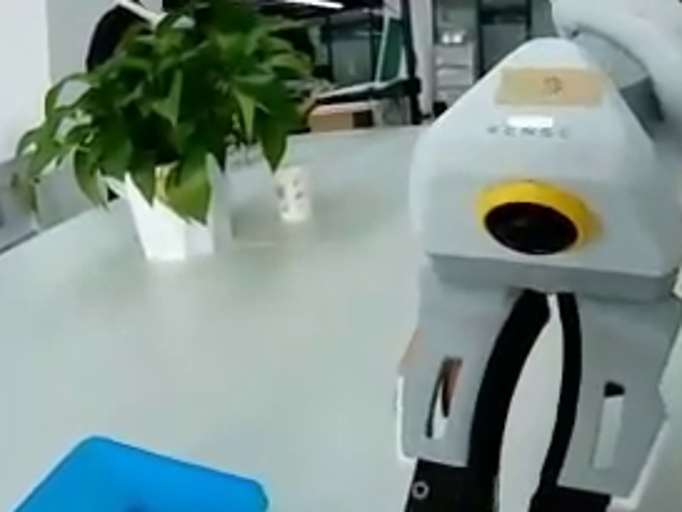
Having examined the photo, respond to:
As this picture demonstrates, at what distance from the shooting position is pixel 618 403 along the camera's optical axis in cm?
13.1

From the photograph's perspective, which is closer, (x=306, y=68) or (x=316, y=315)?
(x=316, y=315)

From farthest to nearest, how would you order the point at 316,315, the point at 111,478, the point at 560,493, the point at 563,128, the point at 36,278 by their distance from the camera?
the point at 36,278
the point at 316,315
the point at 111,478
the point at 560,493
the point at 563,128

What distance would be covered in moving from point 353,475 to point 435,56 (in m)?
5.61

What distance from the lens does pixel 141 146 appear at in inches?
22.48

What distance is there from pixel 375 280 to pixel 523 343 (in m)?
0.37

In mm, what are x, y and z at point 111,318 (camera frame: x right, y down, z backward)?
(-258, 62, -544)

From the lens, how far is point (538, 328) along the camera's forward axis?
0.17 m

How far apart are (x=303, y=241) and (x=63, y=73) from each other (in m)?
2.86

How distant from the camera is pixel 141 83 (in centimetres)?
54.6

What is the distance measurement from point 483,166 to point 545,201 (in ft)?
0.05

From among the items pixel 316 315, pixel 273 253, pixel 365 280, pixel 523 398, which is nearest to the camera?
pixel 523 398

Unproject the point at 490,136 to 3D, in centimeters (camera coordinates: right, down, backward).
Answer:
(3.2, -2.7, -11.1)

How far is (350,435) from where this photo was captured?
31.0 centimetres

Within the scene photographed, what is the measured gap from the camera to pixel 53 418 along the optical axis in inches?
14.67

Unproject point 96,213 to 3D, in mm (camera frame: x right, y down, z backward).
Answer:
(-581, -103, -1144)

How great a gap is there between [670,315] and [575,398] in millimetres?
38

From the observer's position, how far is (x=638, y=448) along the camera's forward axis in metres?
0.12

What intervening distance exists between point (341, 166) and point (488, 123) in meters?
1.08

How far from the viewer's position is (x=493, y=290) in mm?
162

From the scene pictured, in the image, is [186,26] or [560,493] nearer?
[560,493]

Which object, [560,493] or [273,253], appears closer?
[560,493]

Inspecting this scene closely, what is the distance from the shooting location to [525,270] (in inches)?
5.66
